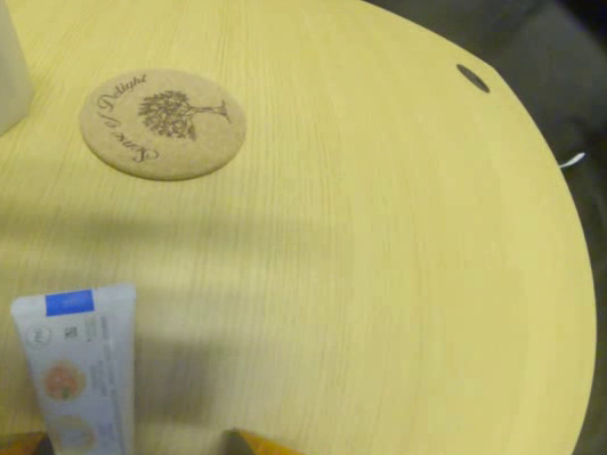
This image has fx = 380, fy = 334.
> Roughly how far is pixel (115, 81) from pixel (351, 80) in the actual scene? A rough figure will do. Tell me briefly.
About 17cm, straight-line.
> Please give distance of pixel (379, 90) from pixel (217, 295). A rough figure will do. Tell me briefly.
About 23cm.
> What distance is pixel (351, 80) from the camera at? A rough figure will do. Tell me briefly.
About 27cm from the camera.
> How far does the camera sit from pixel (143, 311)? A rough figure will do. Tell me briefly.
Roughly 13cm from the viewpoint.
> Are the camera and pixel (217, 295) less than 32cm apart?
yes
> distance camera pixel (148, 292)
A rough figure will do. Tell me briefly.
Looks like 13cm.
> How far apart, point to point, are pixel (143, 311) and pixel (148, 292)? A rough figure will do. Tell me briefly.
Straight line: 1cm.
